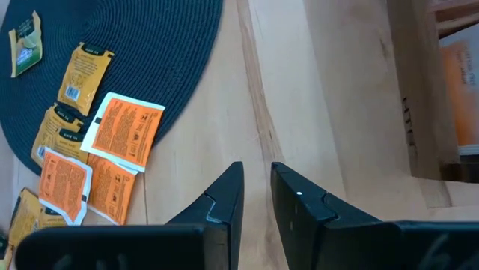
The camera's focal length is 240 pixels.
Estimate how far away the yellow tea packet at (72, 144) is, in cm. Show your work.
Physical size ≈ 2.7 cm
Edges: (68, 157), (76, 133)
Size in the image = √((76 − 68)² + (157 − 133)²) = 25 px
Distance = focal length × physical size ÷ size in the image = 240 × 2.7 ÷ 25 = 25.9 cm
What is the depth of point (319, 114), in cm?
17.9
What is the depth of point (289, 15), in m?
0.20
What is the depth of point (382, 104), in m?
0.16
